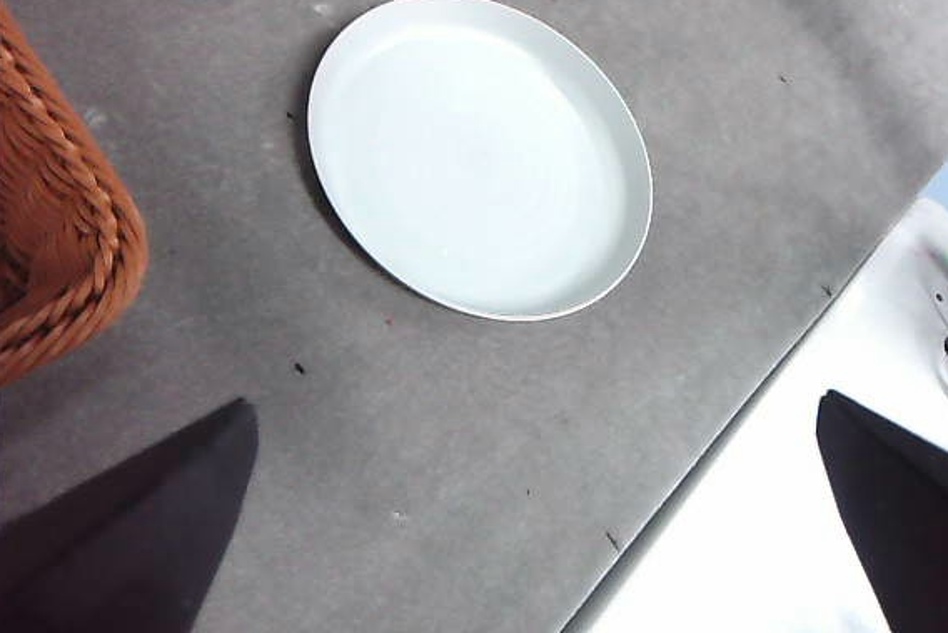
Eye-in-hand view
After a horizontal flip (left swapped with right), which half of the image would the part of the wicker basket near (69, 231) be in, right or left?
right

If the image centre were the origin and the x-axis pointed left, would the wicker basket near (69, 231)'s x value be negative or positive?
positive

